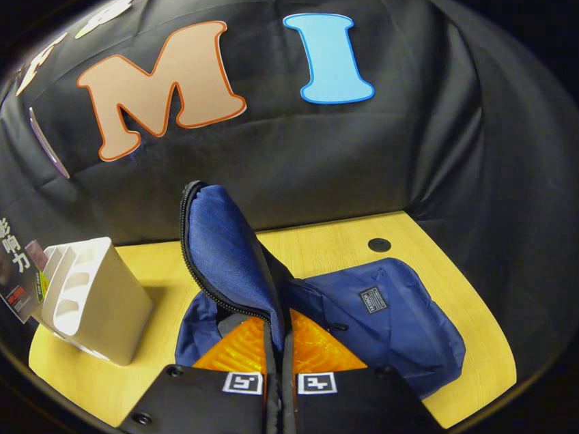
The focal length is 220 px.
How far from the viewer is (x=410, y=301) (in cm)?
26.2

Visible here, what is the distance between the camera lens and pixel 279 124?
38.7 cm

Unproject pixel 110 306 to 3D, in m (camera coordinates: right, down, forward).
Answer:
(-0.280, 0.158, 0.225)

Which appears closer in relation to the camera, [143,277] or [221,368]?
[221,368]

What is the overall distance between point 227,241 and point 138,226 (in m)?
0.552

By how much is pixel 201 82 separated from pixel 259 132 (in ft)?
0.542

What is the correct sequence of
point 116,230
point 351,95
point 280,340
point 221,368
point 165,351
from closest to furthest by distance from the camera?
point 221,368 < point 280,340 < point 165,351 < point 351,95 < point 116,230

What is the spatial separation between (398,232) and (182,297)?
1.694 ft

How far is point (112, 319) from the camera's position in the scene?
219mm

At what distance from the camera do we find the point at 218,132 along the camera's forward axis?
379 millimetres

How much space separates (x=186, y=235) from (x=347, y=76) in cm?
43.2

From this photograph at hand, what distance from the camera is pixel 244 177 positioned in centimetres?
44.7

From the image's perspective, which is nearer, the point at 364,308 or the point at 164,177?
the point at 364,308

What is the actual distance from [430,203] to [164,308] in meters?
0.716

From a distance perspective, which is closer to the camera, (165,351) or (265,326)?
(265,326)

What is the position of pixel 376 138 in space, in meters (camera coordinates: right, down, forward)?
(0.189, -0.193, 0.420)

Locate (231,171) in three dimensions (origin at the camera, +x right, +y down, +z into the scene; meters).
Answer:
(-0.120, -0.108, 0.436)

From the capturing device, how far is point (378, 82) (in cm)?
34.2

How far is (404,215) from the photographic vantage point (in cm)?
54.4

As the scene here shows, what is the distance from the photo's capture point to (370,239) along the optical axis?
47.5 cm

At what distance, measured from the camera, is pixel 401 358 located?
191mm

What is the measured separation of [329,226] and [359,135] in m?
0.260

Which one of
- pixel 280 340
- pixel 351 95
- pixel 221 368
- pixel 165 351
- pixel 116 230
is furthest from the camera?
pixel 116 230
